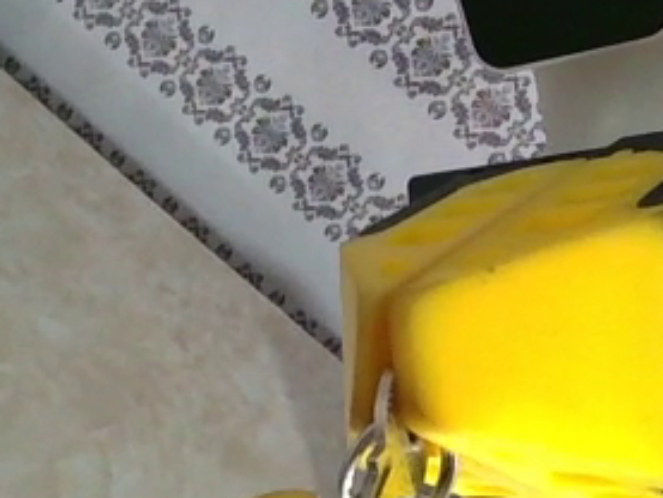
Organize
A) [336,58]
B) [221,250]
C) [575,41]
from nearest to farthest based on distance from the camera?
[575,41] → [336,58] → [221,250]

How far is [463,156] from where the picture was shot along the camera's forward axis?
2.346 feet

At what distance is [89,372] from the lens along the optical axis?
0.537m

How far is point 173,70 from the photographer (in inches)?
30.15

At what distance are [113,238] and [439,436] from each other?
56.7cm

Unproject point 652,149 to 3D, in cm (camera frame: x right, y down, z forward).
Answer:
(5.0, -1.5, 14.3)

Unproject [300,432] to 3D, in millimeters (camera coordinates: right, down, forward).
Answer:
(-19, 118, 619)

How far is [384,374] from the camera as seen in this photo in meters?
0.106

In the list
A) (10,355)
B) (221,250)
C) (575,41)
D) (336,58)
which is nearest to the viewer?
(575,41)

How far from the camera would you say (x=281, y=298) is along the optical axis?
2.607ft

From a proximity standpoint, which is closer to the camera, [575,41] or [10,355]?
[575,41]

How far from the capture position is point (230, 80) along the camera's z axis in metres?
0.754

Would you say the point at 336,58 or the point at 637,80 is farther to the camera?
the point at 336,58

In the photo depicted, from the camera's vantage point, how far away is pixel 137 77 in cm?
77.6

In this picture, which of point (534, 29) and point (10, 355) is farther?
point (10, 355)

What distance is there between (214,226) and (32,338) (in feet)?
0.926

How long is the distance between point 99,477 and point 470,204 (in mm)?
389

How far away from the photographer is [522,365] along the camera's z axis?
0.105 meters

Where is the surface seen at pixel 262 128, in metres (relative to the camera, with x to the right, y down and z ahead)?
(-0.055, -0.098, 0.758)

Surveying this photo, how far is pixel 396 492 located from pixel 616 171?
0.187 feet

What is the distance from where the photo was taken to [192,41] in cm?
75.4

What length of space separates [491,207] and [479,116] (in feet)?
1.910

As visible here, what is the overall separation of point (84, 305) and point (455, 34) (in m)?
0.328
